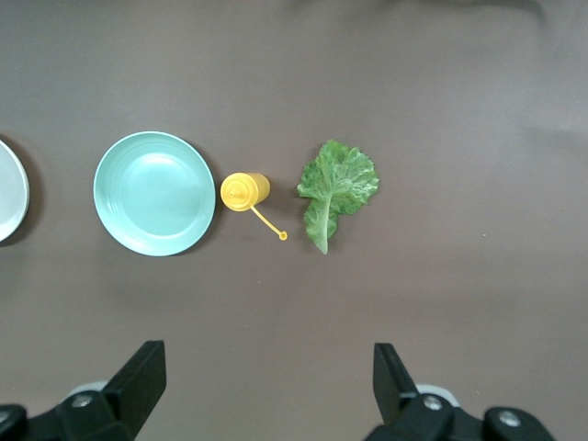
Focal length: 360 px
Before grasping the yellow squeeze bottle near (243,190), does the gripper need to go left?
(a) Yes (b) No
a
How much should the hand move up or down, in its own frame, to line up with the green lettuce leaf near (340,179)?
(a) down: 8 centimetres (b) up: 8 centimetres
b
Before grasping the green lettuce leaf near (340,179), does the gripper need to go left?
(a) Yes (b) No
b
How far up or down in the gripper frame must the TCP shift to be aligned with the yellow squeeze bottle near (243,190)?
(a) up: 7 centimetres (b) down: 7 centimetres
a
